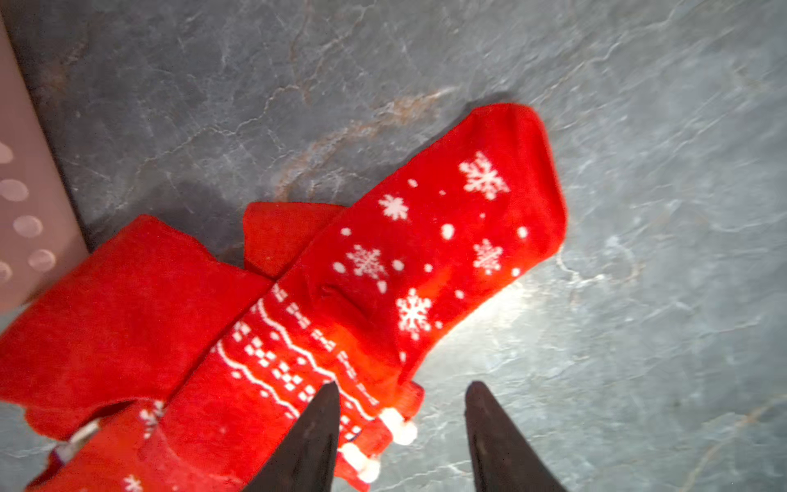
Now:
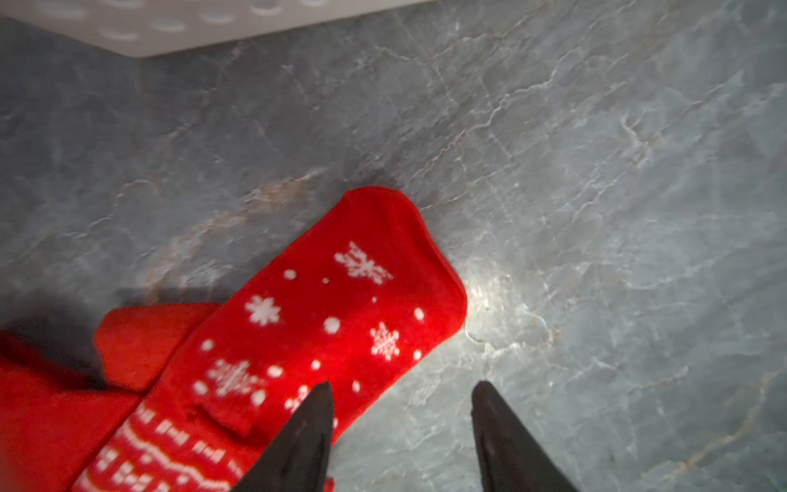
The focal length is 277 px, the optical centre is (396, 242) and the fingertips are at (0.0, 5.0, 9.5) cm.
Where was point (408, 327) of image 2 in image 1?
[510, 244]
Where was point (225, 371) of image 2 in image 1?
[362, 255]
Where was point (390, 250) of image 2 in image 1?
[513, 162]
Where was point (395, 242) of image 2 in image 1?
[519, 156]
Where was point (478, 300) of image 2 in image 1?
[573, 228]
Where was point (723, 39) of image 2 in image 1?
out of view
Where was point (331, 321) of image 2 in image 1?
[447, 227]
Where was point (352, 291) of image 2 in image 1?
[464, 204]
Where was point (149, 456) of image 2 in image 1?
[276, 334]
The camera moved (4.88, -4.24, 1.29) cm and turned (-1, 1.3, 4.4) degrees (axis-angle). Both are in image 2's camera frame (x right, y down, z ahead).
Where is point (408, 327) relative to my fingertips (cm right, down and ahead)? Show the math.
In image 1: (510, 244)
Lens distortion: small
Without the rotation = (510, 244) rotated by (1, -1.3, -4.4) degrees = (502, 231)
Shift in y = 231 - 327 = -96 px
Pixels from centre = 231 - 242 = -11 px
Depth = (focal length * move down - pixels from centre * move ahead) / shift = (277 * (-4.24) - (-11) * 1.29) / (-96) = (-1174.48 - (-14.19)) / (-96) = -1160.29 / (-96) = 12.1 cm
Right of the camera ~ 0.5 cm
Down from the camera ~ 3.5 cm
From the fingertips = (right, down, depth) - fingertips = (0.5, 3.5, 12.1) - (0.0, 5.0, 9.5) = (0.5, -1.5, 2.6) cm
Between the fingers? no
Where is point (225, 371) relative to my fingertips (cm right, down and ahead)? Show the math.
In image 1: (362, 255)
Lens distortion: small
Without the rotation = (362, 255) rotated by (1, -1.3, -4.4) degrees = (357, 253)
Shift in x = 357 - 225 = 132 px
Pixels from centre = 357 - 396 = -39 px
Depth = (focal length * move right - pixels from centre * move ahead) / shift = (277 * 4.88 - (-39) * 1.29) / 132 = (1351.76 - (-50.31)) / 132 = 1402.07 / 132 = 10.6 cm
Right of the camera ~ -6.6 cm
Down from the camera ~ 4.6 cm
From the fingertips = (right, down, depth) - fingertips = (-6.6, 4.6, 10.6) - (0.0, 5.0, 9.5) = (-6.6, -0.4, 1.1) cm
Between the fingers? no
